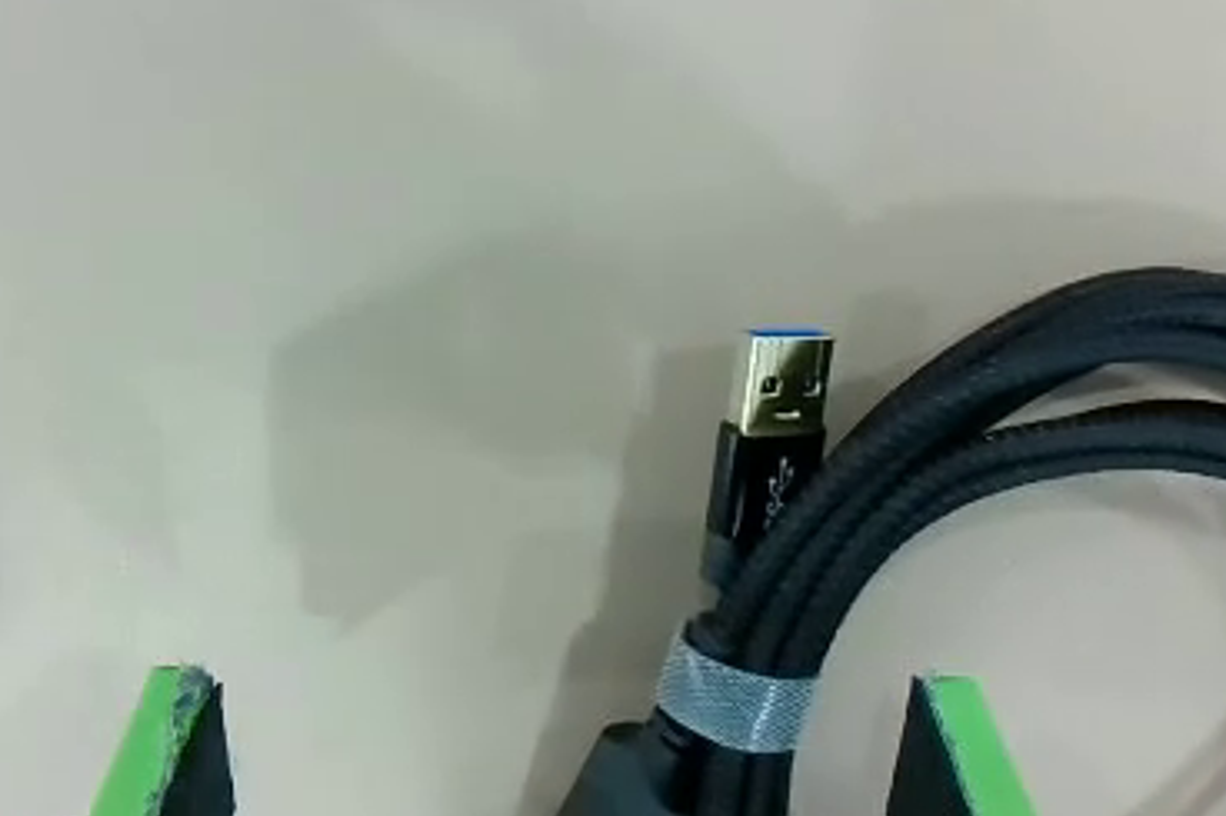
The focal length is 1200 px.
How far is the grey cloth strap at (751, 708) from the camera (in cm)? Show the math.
Real size: about 2.0 cm
Opposite edges: (659, 678), (805, 726)
Size in pixels = sqrt((805 - 659)^2 + (726 - 678)^2) = 154 px
Distance = focal length * real size / size in pixels = 1200 * 2.0 / 154 = 15.6 cm
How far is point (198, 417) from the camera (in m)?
0.17
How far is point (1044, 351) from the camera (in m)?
0.14
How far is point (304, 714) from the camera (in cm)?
17.6
